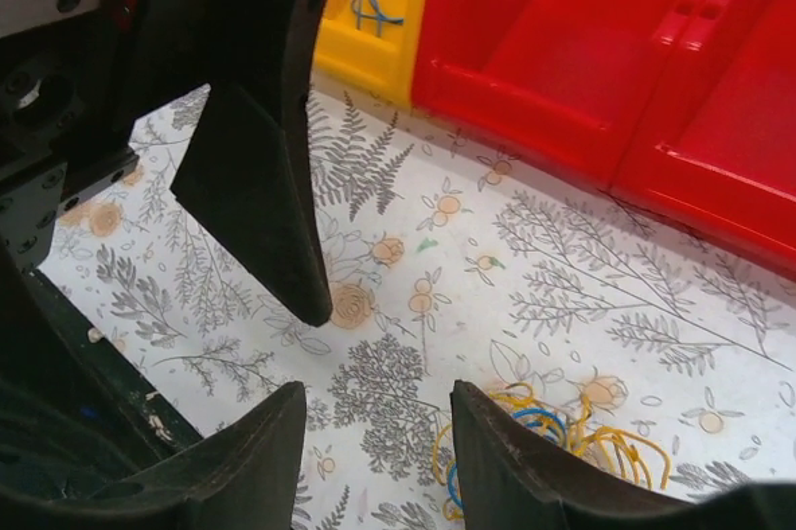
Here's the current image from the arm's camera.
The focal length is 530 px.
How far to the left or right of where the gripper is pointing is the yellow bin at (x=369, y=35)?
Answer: left 0.007 metres
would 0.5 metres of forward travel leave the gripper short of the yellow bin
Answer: no
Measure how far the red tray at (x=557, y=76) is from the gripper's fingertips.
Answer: roughly 0.250 metres
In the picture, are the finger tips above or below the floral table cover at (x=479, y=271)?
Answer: below
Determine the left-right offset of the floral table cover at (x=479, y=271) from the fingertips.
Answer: right 0.054 metres
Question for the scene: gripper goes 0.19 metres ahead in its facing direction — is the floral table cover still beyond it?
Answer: no
